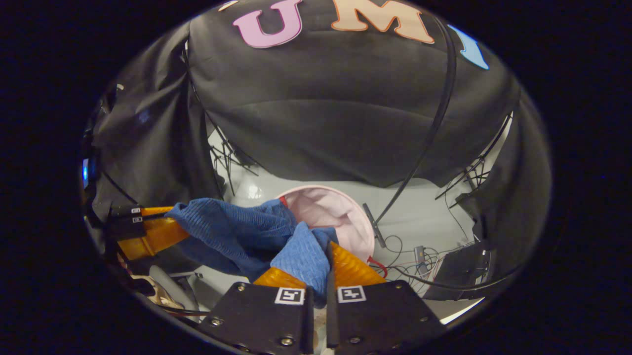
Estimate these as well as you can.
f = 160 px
sensor-to-point [411, 116] distance: 49.9 cm.
depth of point [352, 139]: 68.3 cm.
distance camera to point [318, 184]: 107.3 cm.
deeper of point [354, 77] and point [362, 199]: Point [362, 199].
point [247, 174] depth beyond point [294, 155]: 27.3 cm.
direct distance point [362, 199]–point [318, 184]: 32.2 cm.
distance point [354, 77] to point [411, 116]: 28.0 cm.
